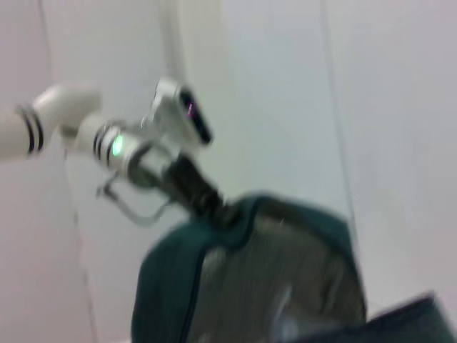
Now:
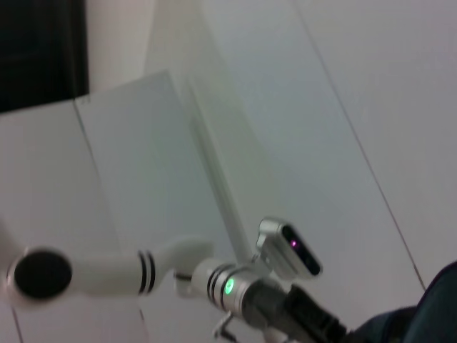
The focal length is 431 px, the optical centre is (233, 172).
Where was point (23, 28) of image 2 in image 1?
out of view
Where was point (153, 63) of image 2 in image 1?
out of view
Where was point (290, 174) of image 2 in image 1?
[247, 100]
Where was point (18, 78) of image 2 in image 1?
out of view
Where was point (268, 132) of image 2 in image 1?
[233, 49]
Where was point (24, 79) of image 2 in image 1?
out of view
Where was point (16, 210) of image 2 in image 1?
out of view
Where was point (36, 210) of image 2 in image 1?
out of view
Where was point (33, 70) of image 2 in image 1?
out of view
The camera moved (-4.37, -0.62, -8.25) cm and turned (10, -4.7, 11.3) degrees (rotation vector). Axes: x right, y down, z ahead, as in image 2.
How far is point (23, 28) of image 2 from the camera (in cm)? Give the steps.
In image 1: out of view, so can't triangulate
Depth: about 327.2 cm
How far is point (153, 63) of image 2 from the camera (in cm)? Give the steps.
In image 1: out of view, so can't triangulate
Depth: about 168.9 cm
